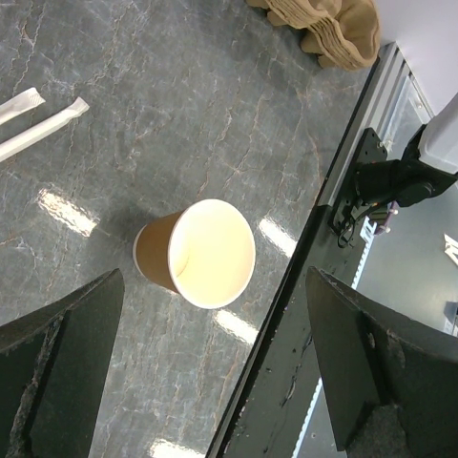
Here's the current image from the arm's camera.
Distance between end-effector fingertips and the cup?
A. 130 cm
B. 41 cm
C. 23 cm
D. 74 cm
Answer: C
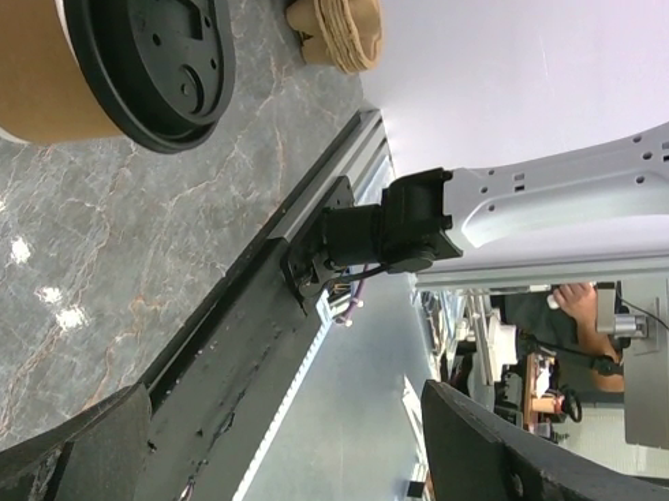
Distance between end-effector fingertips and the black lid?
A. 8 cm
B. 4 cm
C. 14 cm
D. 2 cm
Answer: C
